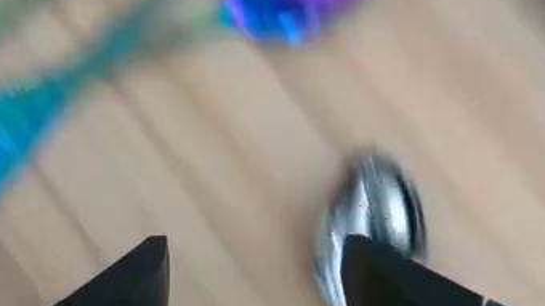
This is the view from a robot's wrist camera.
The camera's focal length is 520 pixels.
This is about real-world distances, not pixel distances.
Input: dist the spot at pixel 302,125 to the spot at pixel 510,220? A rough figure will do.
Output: approximately 9 centimeters
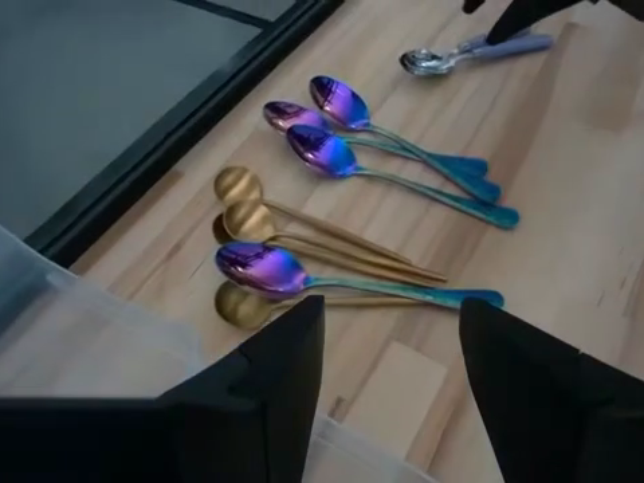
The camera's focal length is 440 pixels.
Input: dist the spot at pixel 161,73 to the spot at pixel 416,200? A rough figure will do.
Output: approximately 189 centimeters
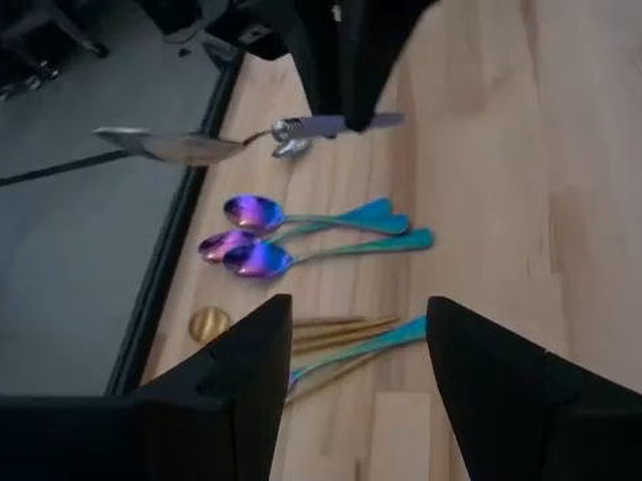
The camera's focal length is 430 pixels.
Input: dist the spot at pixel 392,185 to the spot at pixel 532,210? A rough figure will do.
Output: approximately 13 centimeters
